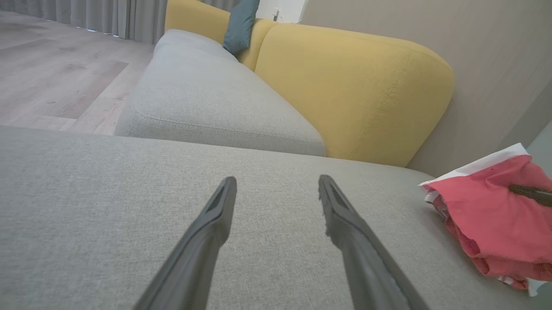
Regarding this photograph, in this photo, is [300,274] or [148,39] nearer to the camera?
[300,274]

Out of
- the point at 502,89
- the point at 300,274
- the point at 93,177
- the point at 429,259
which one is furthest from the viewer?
the point at 502,89

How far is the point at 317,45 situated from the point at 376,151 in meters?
0.50

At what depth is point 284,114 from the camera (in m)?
0.68

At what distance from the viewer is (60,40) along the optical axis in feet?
5.89

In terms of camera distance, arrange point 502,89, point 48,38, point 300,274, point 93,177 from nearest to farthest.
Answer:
point 300,274
point 93,177
point 502,89
point 48,38

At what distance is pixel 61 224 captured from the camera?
0.500 ft

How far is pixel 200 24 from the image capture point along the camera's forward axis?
2.22m

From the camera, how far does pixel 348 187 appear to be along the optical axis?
0.34m

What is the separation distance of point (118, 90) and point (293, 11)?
143.3cm

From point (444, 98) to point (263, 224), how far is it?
0.72 m

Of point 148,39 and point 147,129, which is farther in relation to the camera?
point 148,39

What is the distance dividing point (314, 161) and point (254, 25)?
1.55 meters

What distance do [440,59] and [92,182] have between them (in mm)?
814

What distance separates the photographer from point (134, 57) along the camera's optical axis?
2.03 m

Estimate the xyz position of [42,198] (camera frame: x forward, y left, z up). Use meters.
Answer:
(0.166, 0.195, -0.028)

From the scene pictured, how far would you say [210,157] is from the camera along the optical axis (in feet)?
0.99

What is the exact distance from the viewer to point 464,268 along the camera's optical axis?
255 mm

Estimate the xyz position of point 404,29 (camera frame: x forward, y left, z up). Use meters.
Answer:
(0.845, -0.532, 0.558)

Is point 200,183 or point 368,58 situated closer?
point 200,183

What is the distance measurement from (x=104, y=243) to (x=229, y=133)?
1.248 feet

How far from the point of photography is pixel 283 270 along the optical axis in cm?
17.7

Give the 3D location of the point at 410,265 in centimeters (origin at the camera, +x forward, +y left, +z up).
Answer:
(22.8, -14.8, -11.1)
